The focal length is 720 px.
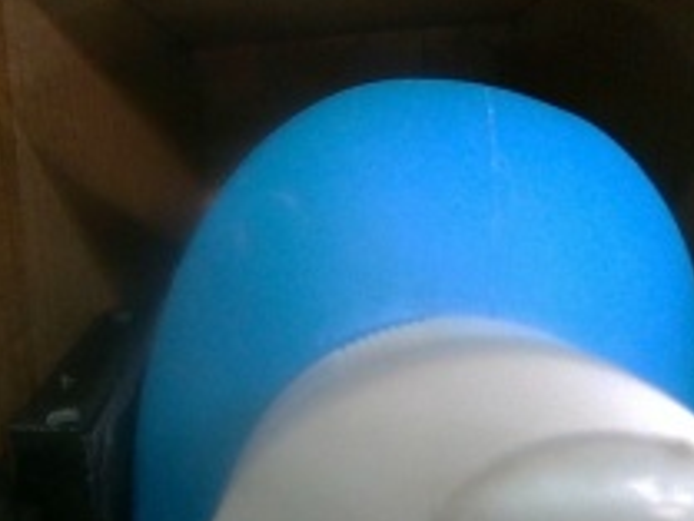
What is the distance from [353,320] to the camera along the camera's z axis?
73mm

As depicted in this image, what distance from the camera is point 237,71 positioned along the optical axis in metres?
0.226

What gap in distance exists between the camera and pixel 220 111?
0.749 ft

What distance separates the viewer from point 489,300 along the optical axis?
74mm

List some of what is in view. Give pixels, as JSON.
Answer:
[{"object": "white cap", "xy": [433, 399]}]

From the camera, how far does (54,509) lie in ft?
0.243
